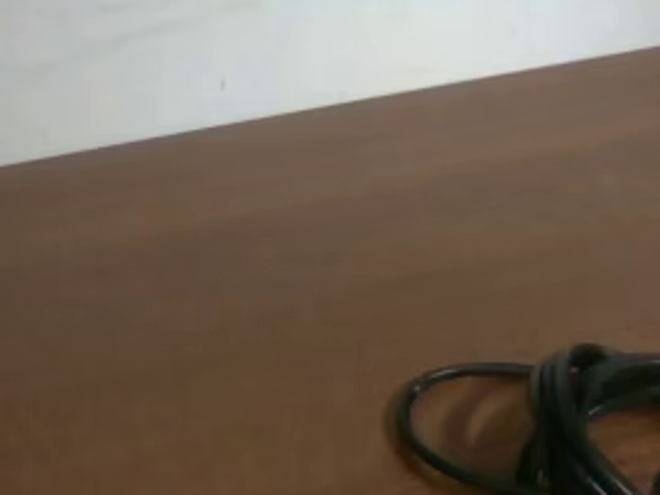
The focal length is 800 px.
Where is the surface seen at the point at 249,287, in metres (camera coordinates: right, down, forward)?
(-0.045, 0.022, 0.440)

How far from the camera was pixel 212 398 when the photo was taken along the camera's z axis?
0.366 metres

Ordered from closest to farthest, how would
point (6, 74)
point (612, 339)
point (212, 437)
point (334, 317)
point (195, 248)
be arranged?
point (212, 437)
point (612, 339)
point (334, 317)
point (195, 248)
point (6, 74)

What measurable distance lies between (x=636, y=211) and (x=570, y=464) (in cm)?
24.1

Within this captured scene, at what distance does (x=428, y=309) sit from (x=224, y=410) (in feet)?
0.393

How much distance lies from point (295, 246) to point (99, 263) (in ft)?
0.385

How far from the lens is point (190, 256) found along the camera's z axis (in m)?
0.471

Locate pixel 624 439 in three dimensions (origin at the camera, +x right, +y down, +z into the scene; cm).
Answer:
(11.9, 7.8, 33.5)

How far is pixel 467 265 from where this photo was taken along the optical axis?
0.446 m

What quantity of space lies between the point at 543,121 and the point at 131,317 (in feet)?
1.139

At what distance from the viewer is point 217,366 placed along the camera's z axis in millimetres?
384

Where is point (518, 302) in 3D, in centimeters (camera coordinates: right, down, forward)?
(9.5, 2.8, 41.5)

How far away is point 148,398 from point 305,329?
0.086 m

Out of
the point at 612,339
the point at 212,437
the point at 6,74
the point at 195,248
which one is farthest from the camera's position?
the point at 6,74

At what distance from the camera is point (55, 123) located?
1.939 ft

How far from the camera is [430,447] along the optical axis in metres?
0.335

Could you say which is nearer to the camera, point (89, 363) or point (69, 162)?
point (89, 363)

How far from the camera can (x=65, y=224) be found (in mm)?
511

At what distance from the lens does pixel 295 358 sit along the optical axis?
38.7 cm

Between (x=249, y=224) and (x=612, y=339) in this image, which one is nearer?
(x=612, y=339)

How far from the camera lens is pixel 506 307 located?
414 millimetres

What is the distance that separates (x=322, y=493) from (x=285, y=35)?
397mm

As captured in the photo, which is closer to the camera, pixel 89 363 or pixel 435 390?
pixel 435 390
